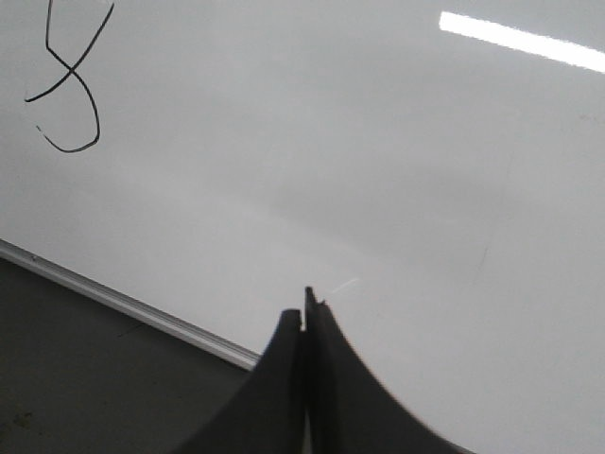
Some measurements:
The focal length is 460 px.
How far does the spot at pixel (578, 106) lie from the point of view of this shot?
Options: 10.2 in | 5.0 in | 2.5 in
10.2 in

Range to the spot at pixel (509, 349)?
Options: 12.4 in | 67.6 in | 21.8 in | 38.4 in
12.4 in

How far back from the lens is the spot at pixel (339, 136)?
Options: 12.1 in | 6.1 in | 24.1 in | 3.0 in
12.1 in

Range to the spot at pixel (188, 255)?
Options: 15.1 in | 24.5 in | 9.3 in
15.1 in

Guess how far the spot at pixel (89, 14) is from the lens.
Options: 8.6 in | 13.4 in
13.4 in

